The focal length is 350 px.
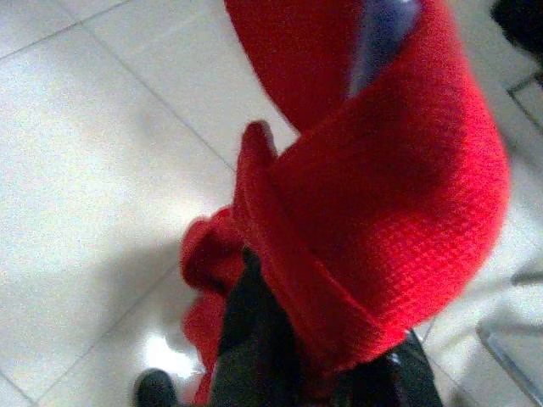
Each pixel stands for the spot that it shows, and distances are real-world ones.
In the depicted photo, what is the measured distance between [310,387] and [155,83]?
814mm

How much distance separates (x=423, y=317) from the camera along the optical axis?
5.4 centimetres

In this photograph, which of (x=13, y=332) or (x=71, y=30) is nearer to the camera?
(x=13, y=332)

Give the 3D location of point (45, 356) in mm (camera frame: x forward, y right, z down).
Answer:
(570, -383, 259)

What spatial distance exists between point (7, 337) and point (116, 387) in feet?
0.649

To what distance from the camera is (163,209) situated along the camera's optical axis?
2.288ft

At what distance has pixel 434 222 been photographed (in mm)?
51

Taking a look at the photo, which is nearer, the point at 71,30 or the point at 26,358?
the point at 26,358

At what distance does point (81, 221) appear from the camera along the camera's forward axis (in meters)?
0.644

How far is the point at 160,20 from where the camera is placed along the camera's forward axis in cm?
81.1

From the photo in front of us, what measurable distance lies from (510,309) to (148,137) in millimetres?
1047

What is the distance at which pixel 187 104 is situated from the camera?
0.775 metres

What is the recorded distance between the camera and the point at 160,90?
76.6 centimetres

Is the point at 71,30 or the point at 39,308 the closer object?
the point at 39,308

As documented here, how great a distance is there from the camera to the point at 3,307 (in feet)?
1.877

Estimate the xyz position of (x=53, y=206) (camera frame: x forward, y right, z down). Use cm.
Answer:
(63.6, -41.1, 0.7)

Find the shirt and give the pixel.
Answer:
[373, 194]

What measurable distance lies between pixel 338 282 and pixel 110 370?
674 mm
